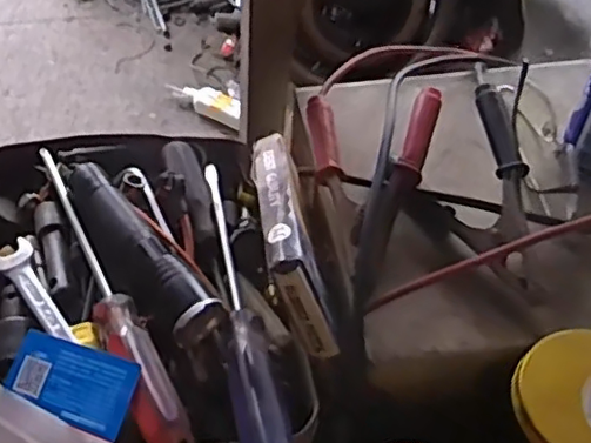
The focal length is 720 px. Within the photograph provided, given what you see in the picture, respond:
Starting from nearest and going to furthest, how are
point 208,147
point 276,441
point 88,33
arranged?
point 276,441 < point 208,147 < point 88,33

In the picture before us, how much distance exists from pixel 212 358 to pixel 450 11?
2111 millimetres

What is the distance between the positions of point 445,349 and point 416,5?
6.410 ft

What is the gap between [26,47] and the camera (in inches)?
87.70

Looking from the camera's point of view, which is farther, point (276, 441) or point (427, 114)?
point (427, 114)

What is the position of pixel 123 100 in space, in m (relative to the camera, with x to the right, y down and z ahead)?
(-0.519, -0.366, 2.158)

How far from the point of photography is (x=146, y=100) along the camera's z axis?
7.101 ft

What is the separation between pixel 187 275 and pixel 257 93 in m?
0.175

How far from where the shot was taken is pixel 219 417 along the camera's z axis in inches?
16.21

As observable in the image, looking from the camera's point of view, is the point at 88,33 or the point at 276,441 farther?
the point at 88,33

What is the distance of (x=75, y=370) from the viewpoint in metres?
0.397

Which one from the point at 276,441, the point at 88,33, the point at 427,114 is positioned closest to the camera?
the point at 276,441

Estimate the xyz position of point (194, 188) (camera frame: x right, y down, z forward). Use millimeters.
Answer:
(-70, -23, 498)

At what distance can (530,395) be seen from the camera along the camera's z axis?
1.322 feet

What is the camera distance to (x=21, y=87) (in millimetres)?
2141

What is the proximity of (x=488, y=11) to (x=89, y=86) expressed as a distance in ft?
4.398

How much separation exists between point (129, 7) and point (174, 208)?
6.840ft

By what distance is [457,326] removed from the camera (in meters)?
0.434

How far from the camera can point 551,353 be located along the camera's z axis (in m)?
0.414

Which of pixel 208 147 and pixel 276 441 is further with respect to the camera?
pixel 208 147

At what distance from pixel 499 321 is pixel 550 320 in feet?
0.091

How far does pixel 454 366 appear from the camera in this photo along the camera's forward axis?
430 millimetres

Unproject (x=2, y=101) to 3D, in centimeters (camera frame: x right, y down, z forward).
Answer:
(-87.4, -35.8, 210.9)
